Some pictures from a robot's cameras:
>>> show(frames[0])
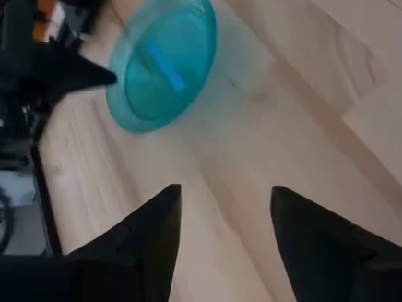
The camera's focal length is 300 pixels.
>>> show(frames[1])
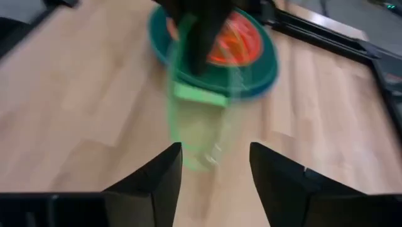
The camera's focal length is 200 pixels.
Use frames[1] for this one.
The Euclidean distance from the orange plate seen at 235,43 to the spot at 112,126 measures 11 inches.
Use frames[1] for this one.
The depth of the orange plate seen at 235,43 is 16 inches.
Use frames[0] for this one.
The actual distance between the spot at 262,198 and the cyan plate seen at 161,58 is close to 8 inches.
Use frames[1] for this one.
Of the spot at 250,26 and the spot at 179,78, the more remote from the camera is the spot at 250,26.
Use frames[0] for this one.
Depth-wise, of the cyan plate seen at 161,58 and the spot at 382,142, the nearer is the spot at 382,142.
